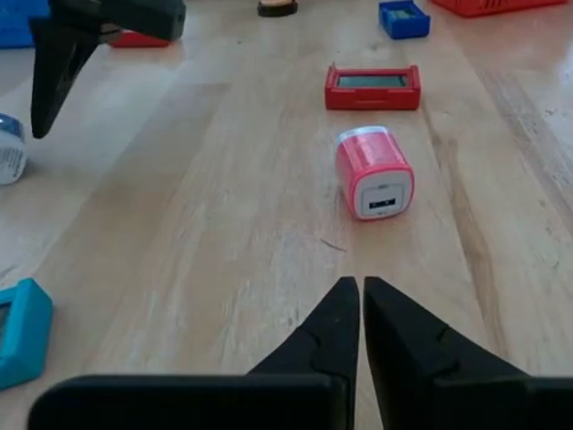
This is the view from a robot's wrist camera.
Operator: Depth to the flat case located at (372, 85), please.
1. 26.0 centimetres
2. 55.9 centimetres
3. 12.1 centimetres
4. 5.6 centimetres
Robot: 1
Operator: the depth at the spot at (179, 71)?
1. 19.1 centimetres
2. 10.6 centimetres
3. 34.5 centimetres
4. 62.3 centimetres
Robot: 3
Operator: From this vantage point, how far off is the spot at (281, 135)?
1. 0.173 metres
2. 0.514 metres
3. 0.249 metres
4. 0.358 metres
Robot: 3
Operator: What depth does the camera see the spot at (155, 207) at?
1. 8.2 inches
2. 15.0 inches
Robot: 1
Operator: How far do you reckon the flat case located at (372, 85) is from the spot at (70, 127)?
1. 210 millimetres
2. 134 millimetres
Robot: 1
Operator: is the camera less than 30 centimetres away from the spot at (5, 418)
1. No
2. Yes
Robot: 2
